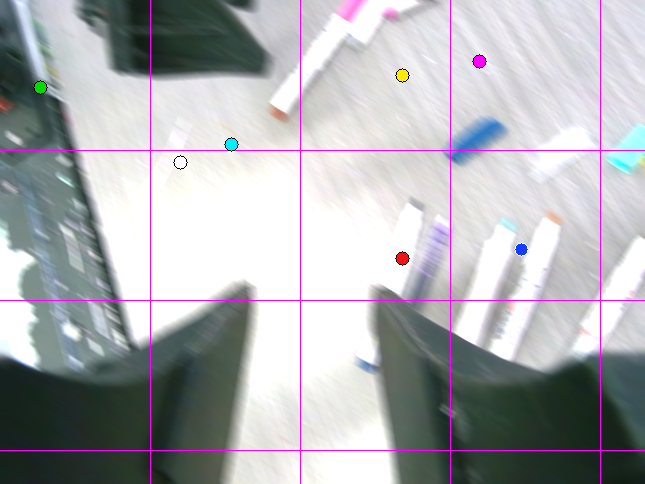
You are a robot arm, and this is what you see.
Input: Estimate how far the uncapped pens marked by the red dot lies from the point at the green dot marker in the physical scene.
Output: 17.0 inches
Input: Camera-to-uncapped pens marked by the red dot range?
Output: 11.7 inches
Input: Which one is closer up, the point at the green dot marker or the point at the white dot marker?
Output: the point at the white dot marker
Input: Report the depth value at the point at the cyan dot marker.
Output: 14.1 inches
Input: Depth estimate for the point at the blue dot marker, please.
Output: 11.1 inches
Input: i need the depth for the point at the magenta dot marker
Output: 12.0 inches
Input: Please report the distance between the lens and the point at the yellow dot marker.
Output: 12.6 inches
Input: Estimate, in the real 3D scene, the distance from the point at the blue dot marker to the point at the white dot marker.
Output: 11.9 inches
